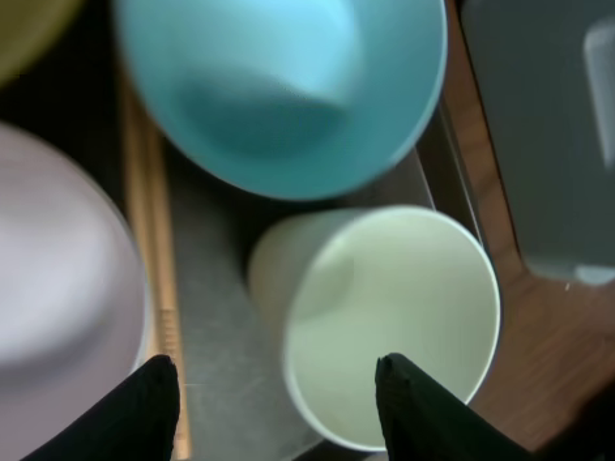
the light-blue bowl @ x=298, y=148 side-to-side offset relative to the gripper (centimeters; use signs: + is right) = 1.2
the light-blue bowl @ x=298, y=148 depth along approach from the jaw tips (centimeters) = 11.5
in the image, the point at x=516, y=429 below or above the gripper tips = below
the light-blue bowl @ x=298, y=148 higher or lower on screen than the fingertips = higher
